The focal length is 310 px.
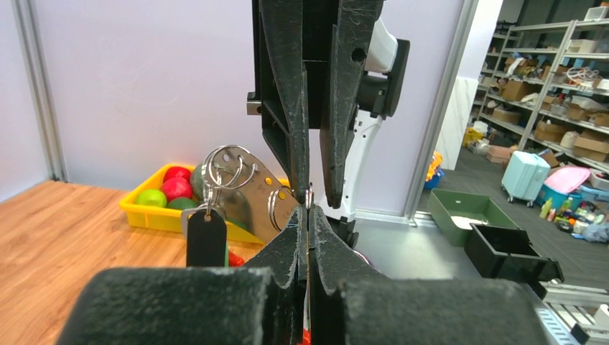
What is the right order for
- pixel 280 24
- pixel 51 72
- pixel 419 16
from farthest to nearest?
pixel 51 72, pixel 419 16, pixel 280 24

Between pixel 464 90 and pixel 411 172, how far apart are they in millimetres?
3383

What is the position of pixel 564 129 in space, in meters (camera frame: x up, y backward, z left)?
(0.636, -4.264, -3.540)

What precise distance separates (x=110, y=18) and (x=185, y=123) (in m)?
0.296

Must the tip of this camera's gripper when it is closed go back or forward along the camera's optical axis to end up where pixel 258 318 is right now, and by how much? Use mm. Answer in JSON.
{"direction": "back", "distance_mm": 118}

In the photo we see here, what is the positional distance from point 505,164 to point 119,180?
4968 millimetres

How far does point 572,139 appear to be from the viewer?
13.249 feet

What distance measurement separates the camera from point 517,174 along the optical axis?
10.822 ft

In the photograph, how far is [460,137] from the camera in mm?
3915

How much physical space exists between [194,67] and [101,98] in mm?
271

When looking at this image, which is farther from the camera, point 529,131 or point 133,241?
point 529,131

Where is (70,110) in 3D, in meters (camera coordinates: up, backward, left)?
(0.176, -0.828, 0.646)

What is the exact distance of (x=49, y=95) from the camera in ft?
2.654

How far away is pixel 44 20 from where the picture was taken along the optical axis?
74.3 centimetres

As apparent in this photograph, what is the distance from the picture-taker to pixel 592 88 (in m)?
3.908

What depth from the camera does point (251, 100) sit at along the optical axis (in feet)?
0.701

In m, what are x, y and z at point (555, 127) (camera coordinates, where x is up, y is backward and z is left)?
(0.672, -4.303, -3.441)

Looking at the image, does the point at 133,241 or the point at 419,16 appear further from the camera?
the point at 419,16

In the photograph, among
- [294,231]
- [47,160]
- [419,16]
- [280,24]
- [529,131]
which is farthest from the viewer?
[529,131]

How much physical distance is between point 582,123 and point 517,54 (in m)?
2.032

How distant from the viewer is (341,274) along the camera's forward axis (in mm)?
74

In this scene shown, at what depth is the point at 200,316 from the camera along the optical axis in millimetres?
30

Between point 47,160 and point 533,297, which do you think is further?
point 47,160

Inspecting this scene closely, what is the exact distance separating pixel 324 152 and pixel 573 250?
3272 millimetres

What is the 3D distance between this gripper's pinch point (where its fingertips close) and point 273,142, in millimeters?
70

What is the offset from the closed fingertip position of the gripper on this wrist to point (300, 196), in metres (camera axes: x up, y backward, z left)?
(0.007, -0.007, 0.003)

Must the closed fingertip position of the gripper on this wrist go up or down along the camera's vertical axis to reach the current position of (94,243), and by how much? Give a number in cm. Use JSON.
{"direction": "down", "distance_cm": 12.1}
